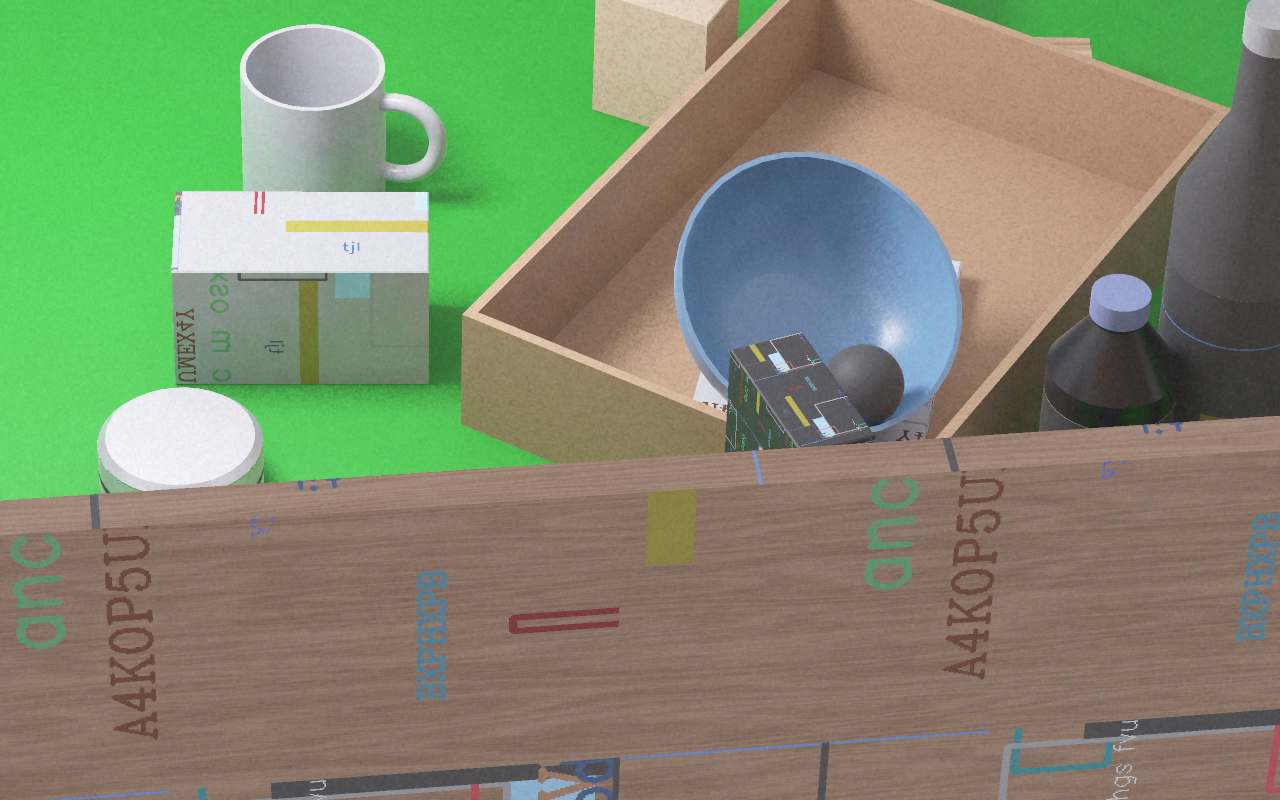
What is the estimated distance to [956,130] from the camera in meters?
2.862

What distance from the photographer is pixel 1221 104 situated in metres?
2.894

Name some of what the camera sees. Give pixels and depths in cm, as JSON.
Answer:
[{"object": "ball", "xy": [869, 380], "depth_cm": 259.3}, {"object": "bowl", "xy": [817, 271], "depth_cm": 268.0}]

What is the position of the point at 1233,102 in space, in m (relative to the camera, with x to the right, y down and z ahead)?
(0.293, -0.147, 2.482)

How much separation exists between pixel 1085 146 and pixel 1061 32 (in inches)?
5.35

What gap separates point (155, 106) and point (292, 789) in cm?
92.7

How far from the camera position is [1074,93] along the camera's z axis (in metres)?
2.810

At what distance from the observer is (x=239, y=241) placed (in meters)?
2.646

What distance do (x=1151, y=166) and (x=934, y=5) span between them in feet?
0.500

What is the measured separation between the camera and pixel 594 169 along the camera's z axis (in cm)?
282.9

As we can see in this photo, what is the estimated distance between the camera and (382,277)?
2.632m

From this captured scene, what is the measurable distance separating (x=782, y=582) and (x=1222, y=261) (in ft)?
1.982

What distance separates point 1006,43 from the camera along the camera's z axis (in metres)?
2.816

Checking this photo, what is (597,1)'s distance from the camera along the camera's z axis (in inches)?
111.06

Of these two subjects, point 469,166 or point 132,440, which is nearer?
point 132,440

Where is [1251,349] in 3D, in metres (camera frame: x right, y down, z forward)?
(0.308, -0.025, 2.537)

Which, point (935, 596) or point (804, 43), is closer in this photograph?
point (935, 596)
